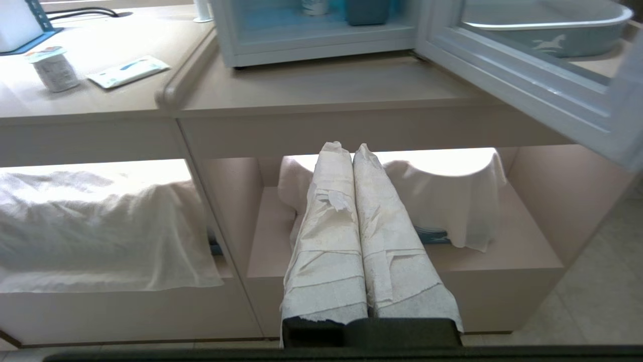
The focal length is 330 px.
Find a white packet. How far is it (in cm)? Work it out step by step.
Pixel: (117, 76)
Edges: (96, 82), (162, 61)
Size in the image = sqrt((162 - 96)**2 + (82 - 61)**2) = 69 px
Real size ~ 12.2 cm
Depth = focal length * real size / size in the image = 330 * 12.2 / 69 = 58.3 cm
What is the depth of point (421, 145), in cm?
56.0
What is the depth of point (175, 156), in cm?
58.1
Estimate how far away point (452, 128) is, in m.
0.53
